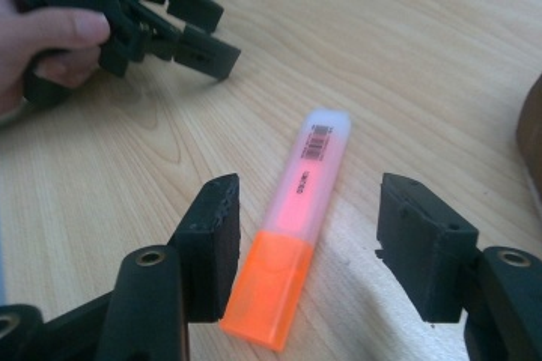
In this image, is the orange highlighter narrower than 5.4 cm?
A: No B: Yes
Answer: B: Yes
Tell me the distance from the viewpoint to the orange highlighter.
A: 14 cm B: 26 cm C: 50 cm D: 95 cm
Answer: A: 14 cm
